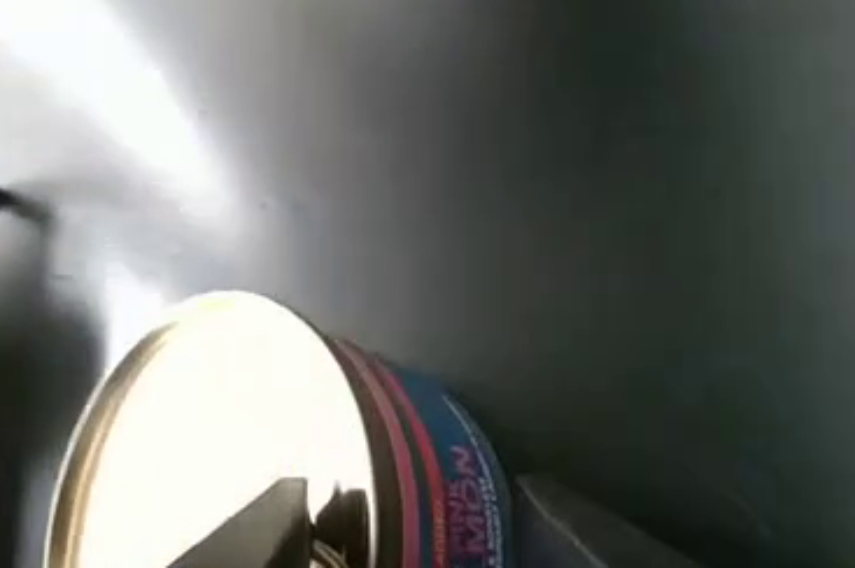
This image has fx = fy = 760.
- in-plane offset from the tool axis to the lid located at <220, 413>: Left: 3 centimetres, then up: 1 centimetre.
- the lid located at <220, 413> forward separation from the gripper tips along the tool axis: 2 centimetres.
